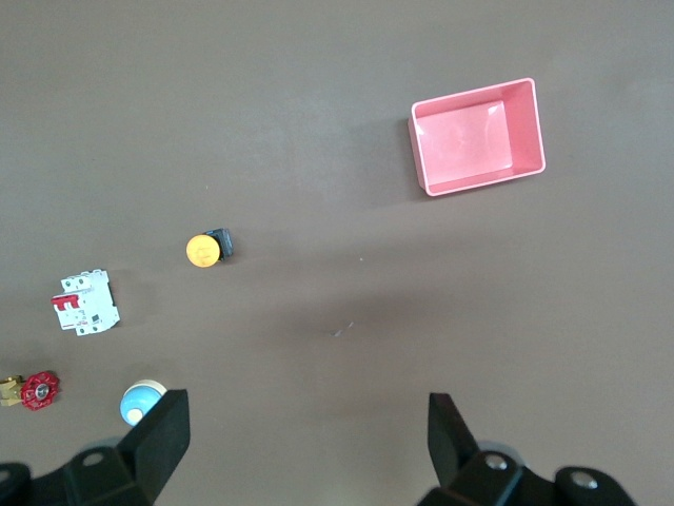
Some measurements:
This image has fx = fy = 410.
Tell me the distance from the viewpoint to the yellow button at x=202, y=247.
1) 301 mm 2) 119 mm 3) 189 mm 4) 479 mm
4)
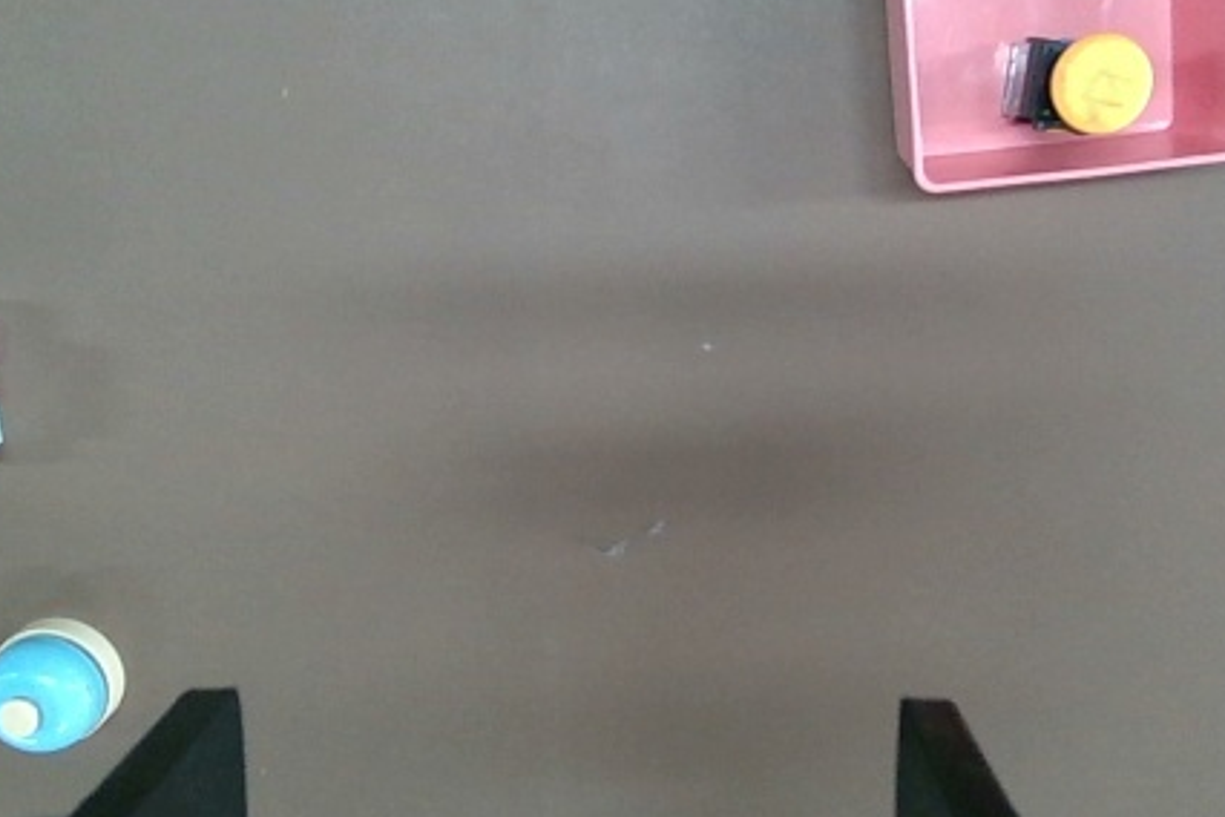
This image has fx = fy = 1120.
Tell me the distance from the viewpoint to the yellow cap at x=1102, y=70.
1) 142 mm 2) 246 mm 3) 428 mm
3)
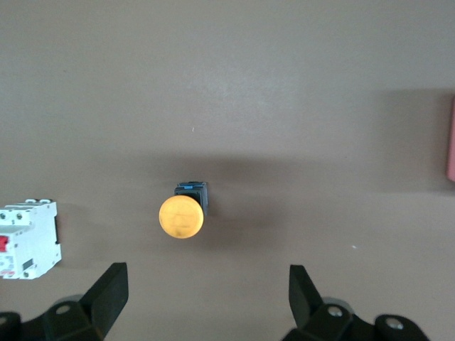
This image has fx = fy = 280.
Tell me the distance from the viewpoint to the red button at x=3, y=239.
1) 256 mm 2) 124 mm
1)
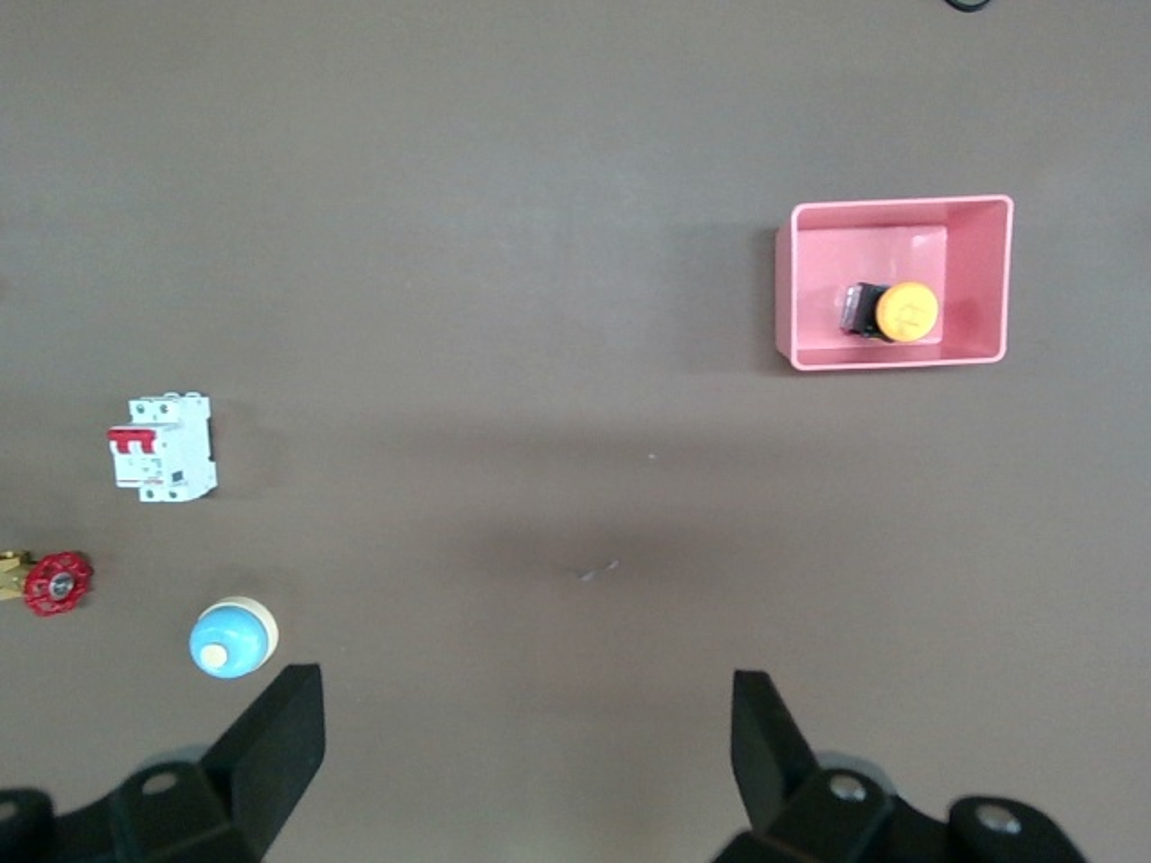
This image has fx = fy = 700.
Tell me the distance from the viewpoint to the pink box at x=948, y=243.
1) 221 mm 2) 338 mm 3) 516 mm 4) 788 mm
3)
